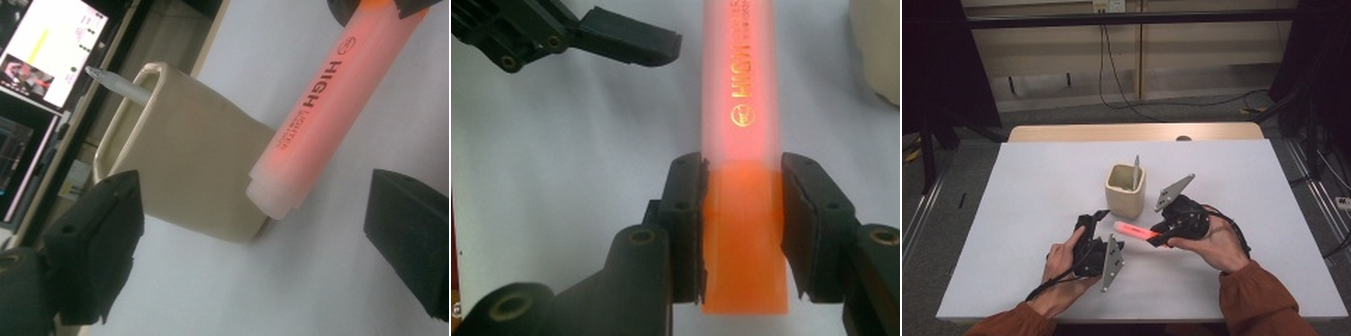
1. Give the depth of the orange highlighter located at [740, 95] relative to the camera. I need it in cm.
8.7 centimeters.
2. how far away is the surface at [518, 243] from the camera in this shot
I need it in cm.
18.5 centimeters.
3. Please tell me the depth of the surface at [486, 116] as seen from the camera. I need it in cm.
21.2 centimeters.
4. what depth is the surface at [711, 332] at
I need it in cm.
15.5 centimeters.
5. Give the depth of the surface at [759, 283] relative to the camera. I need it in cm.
7.8 centimeters.
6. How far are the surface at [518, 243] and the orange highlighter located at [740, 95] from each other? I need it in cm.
14.9 centimeters.
